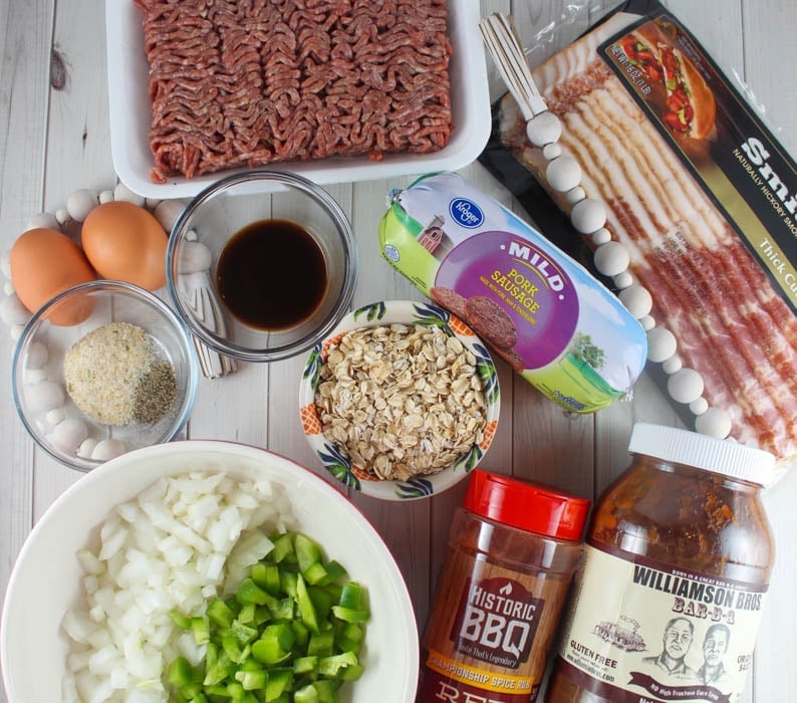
**Question:** The bowl of rolled oats at (400,401) to the wooden bead garland at (596,224), how far?
A: 0.151m
B: 0.081m
**Answer:** A

**Question:** For this image, determine the depth of the bowl of rolled oats at (400,401).
A: 0.316m
B: 0.622m
C: 1.227m
**Answer:** B

**Question:** What's the camera's distance to the wooden bead garland at (596,224)?
A: 0.435m
B: 1.456m
C: 0.651m
D: 0.974m
**Answer:** C

